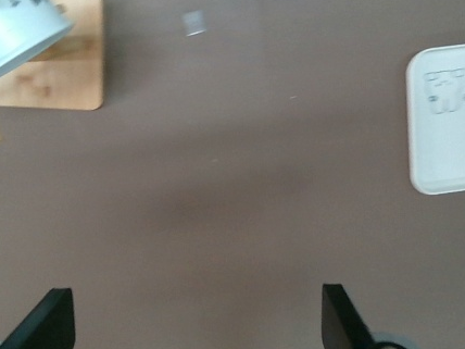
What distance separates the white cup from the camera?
Close to 30.3cm.
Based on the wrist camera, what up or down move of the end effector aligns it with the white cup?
13.4cm up relative to the gripper axis.
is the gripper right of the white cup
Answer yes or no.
Yes.
